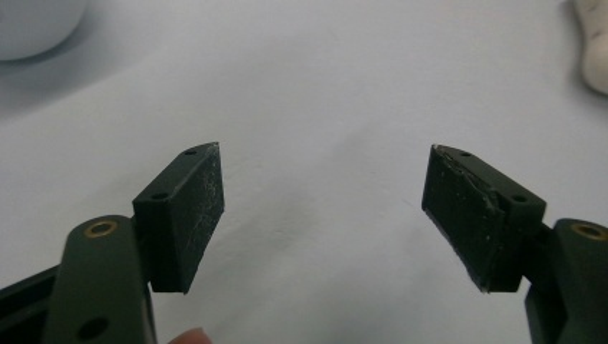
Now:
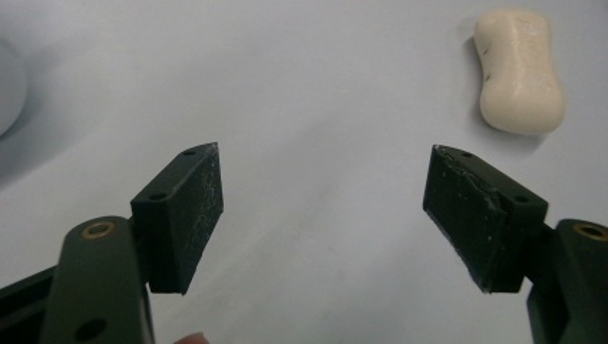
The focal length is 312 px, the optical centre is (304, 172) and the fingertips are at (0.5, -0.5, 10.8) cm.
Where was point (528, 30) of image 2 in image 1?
out of view
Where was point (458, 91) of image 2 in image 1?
[553, 52]
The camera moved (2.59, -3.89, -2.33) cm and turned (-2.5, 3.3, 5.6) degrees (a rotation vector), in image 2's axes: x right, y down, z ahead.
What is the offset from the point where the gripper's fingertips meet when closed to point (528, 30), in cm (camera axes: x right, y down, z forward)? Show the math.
Same point in image 1: out of view, so can't triangulate
Estimated depth: about 20.3 cm
Right of the camera = (x - centre x) * depth / focal length = (528 - 304) * 20.3 / 312 = 14.6 cm
Down from the camera = (y - centre y) * depth / focal length = (30 - 172) * 20.3 / 312 = -9.2 cm
Offset = (right, down, depth) - fingertips = (14.6, -9.2, 20.3) - (0.5, -0.5, 10.8) = (14.1, -8.7, 9.5) cm
Between the fingers? no
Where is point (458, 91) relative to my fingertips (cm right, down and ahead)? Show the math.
Same point in image 1: (553, 52)
Lens distortion: small
With the camera's turn undone = (553, 52) rotated by (2.5, -3.3, -5.6) degrees = (516, 19)
Parallax in y = 19 - 91 = -72 px
Pixels from centre = 19 - 172 = -153 px
Depth = (focal length * move down - pixels from centre * move ahead) / parallax = (312 * (-3.89) - (-153) * (-2.33)) / (-72) = (-1213.68 - 356.49) / (-72) = -1570.17 / (-72) = 21.8 cm
Right of the camera = (x - centre x) * depth / focal length = (458 - 304) * 21.8 / 312 = 10.8 cm
Down from the camera = (y - centre y) * depth / focal length = (91 - 172) * 21.8 / 312 = -5.7 cm
Offset = (right, down, depth) - fingertips = (10.8, -5.7, 21.8) - (0.5, -0.5, 10.8) = (10.3, -5.2, 11.0) cm
Between the fingers? no
